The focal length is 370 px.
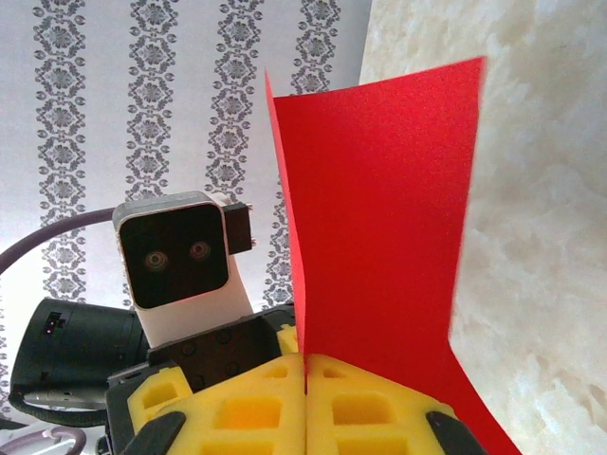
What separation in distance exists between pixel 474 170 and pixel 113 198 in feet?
1.894

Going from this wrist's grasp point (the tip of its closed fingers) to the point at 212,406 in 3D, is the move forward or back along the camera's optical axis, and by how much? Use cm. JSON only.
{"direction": "back", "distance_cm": 2.7}

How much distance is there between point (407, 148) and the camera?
10.4 cm

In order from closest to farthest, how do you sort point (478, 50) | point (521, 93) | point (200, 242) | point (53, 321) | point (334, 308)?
point (334, 308), point (200, 242), point (53, 321), point (521, 93), point (478, 50)

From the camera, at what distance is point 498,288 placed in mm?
285

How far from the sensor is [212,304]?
17.7cm

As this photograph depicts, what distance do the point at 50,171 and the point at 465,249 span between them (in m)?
0.617

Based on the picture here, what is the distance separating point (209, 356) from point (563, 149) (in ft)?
0.814

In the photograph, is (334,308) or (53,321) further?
(53,321)

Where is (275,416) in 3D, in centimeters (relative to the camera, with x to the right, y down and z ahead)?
(-0.5, 3.5, 6.9)

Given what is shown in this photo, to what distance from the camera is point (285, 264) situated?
29.42 inches

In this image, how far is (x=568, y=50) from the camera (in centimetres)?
24.2

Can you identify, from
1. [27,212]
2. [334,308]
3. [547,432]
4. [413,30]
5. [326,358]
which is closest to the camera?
[326,358]

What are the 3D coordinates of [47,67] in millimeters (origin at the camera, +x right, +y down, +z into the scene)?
(-391, -251, 564)

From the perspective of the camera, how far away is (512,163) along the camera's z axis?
0.920ft

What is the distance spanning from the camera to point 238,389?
7.2 cm

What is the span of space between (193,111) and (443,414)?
66.6cm

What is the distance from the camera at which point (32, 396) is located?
0.201 m

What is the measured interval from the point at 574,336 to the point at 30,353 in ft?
1.013

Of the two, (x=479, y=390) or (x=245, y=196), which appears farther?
(x=245, y=196)

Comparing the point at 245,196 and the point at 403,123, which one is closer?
the point at 403,123

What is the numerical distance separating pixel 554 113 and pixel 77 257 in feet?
2.216

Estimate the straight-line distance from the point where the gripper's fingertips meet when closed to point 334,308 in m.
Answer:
0.025

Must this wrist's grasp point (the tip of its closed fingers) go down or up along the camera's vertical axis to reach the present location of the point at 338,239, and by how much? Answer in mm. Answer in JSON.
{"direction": "up", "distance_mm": 33}

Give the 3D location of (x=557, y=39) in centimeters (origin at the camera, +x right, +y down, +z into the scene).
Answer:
(17.2, -13.1, 25.0)

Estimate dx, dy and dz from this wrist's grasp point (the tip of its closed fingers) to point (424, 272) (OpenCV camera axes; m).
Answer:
(0.034, -0.024, 0.014)

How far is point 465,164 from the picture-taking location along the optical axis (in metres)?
0.097
